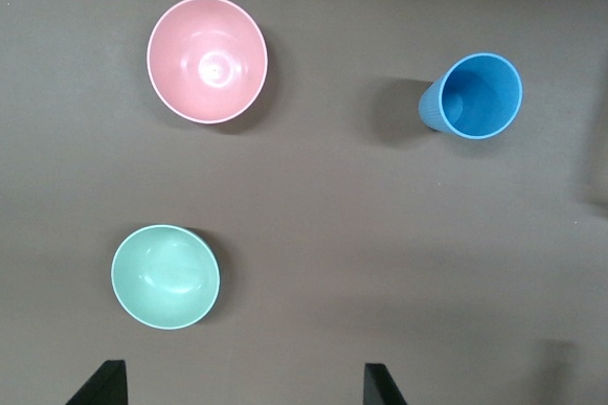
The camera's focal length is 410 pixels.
- By how much should the gripper move forward to bring its tips level with the green bowl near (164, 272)? Round it.
- Around 38 centimeters forward.
- Does the green bowl appear on the left or right relative to the tool tip?
- It's left for the green bowl.
